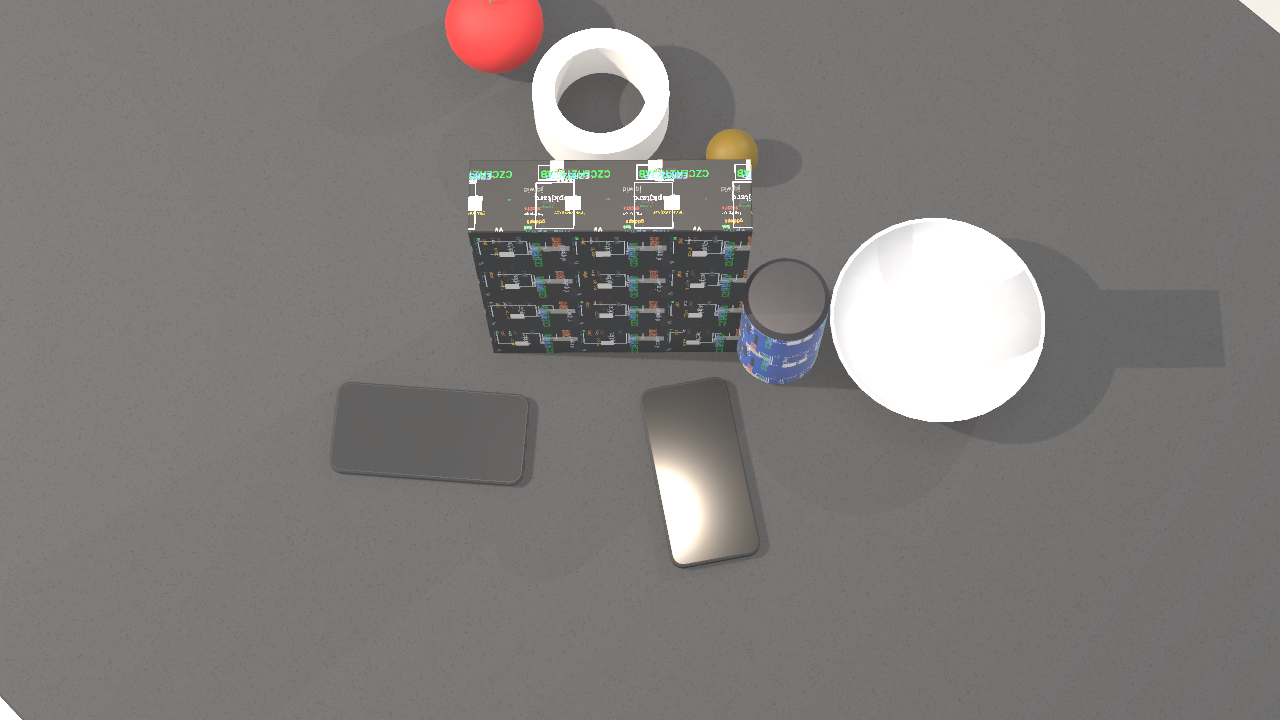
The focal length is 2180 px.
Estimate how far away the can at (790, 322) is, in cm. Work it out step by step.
Physical span: about 6.2 cm
Edges: (741, 315), (823, 327)
Span in pixels = sqrt((823 - 741)^2 + (327 - 315)^2) = 83 px
Depth = focal length * physical span / span in pixels = 2180 * 6.2 / 83 = 162.8 cm
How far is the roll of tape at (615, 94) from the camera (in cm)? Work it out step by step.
Physical span: about 11.1 cm
Edges: (532, 94), (668, 94)
Span in pixels = 668 - 532 = 136 px
Depth = focal length * physical span / span in pixels = 2180 * 11.1 / 136 = 177.9 cm
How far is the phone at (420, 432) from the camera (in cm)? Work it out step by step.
Physical span: about 15.4 cm
Edges: (333, 426), (526, 441)
Span in pixels = sqrt((526 - 333)^2 + (441 - 426)^2) = 194 px
Depth = focal length * physical span / span in pixels = 2180 * 15.4 / 194 = 173.1 cm
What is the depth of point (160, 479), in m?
1.73
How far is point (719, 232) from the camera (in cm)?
149.9
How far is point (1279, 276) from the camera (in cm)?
177.7
